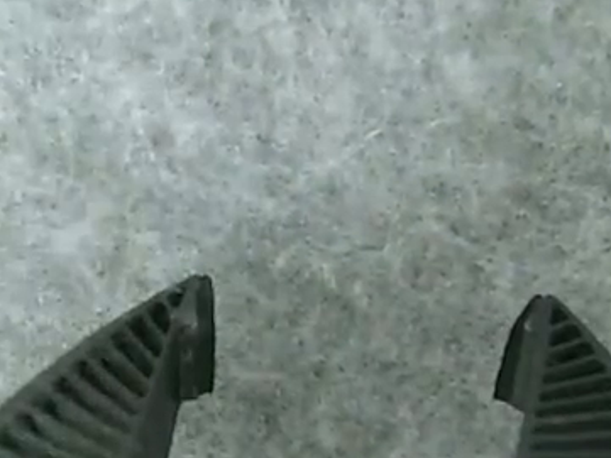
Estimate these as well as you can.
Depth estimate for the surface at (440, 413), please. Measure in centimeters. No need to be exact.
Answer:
14 centimeters.
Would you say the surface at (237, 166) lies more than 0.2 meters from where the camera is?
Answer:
No.
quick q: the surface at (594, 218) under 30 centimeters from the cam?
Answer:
Yes.
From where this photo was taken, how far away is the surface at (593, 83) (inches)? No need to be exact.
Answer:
6 inches.
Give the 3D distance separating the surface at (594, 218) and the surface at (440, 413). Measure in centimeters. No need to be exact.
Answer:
5 centimeters.
